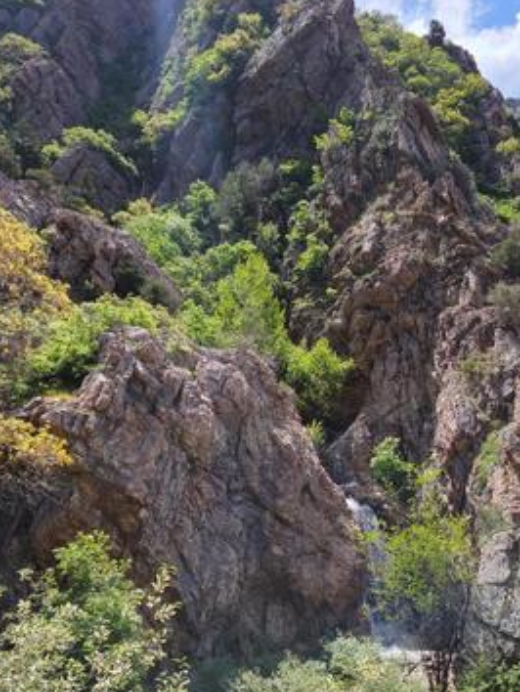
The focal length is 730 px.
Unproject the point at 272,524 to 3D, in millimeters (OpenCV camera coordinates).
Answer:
(434, 6109, 24449)

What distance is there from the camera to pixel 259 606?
22.6 metres

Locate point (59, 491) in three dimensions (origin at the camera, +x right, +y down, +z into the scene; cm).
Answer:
(-535, 394, 1982)

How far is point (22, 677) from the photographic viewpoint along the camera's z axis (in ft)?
28.4

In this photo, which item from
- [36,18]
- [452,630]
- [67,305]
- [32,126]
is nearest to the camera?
[67,305]

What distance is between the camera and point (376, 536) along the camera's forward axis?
2764cm

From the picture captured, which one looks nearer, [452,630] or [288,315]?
[452,630]

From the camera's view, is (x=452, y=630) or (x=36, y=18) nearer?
(x=452, y=630)

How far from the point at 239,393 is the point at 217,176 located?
4049 cm

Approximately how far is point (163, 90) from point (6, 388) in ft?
195

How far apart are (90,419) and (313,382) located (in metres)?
19.4

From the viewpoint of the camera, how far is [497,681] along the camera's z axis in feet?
66.3

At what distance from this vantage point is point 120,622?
15.4m

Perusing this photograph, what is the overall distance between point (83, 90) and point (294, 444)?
5935 centimetres

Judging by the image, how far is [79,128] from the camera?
215ft

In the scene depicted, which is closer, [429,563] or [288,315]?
[429,563]

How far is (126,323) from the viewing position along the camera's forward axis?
25.7m

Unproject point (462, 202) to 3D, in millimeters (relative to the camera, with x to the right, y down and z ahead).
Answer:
(11963, -8400, 43235)

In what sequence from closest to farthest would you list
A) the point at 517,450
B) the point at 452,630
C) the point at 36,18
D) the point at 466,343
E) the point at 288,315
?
1. the point at 452,630
2. the point at 517,450
3. the point at 466,343
4. the point at 288,315
5. the point at 36,18

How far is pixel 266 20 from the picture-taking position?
255 ft

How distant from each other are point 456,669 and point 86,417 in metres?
13.9

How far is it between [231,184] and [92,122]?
22634 millimetres

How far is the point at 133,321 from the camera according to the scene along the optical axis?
26.8 meters
